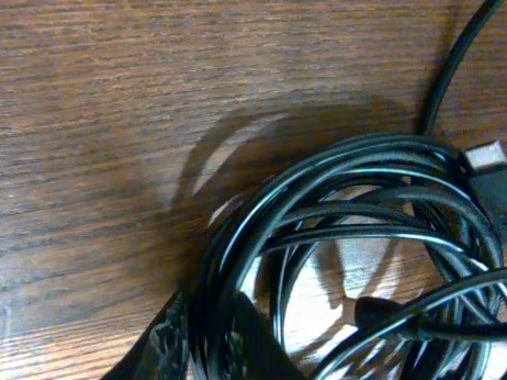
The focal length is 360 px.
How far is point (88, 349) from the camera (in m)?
0.093
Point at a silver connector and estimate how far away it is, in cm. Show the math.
Pixel: (485, 156)
Endpoints: (467, 161), (504, 151)
Apparent span = sqrt((504 - 467)**2 + (161 - 151)**2) = 38 px
True span ~ 1.1 cm
Depth = focal length * true span / apparent span = 360 * 1.1 / 38 = 10.4 cm
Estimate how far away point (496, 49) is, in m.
0.103
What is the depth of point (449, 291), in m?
0.096
